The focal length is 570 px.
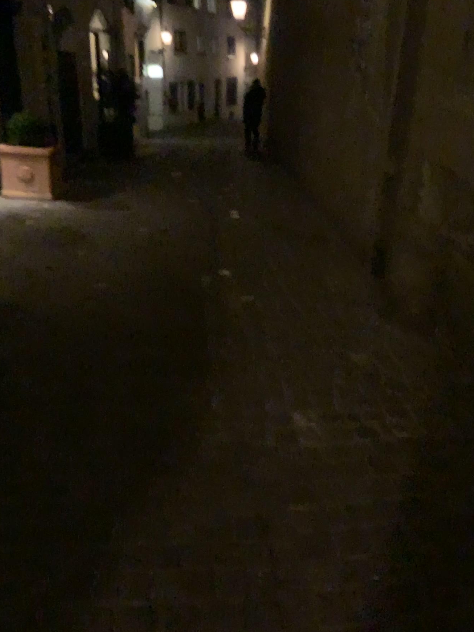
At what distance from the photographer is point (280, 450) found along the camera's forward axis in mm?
2236

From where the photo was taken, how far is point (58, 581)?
163 centimetres

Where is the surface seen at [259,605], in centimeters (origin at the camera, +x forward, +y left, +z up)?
(159, -6, -80)

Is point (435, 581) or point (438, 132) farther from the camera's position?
point (438, 132)

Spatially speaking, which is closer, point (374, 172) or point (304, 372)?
point (304, 372)

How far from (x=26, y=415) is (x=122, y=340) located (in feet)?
2.59

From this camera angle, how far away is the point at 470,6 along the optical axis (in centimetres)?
280

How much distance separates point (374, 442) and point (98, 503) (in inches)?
42.5

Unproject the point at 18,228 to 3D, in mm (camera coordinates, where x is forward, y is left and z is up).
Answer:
(4933, 1887, 755)

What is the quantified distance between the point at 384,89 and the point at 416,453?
2.67 m

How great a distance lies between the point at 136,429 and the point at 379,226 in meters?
2.41

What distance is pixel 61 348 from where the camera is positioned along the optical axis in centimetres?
291

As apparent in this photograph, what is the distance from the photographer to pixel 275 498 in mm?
1982

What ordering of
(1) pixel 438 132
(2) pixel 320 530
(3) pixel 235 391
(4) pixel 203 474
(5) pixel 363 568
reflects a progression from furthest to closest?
(1) pixel 438 132 > (3) pixel 235 391 > (4) pixel 203 474 > (2) pixel 320 530 > (5) pixel 363 568

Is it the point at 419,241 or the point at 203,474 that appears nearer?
the point at 203,474

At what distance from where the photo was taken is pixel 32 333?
3.06m

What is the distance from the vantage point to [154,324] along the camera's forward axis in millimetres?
3257

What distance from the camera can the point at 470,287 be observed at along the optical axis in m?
2.89

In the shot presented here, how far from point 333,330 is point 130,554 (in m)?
1.87

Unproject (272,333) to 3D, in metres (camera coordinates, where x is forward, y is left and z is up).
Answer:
(3.22, -0.20, -0.09)

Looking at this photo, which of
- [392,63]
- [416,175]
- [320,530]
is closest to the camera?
[320,530]

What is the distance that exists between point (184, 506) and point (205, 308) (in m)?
1.74

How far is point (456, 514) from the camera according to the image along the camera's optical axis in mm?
1903
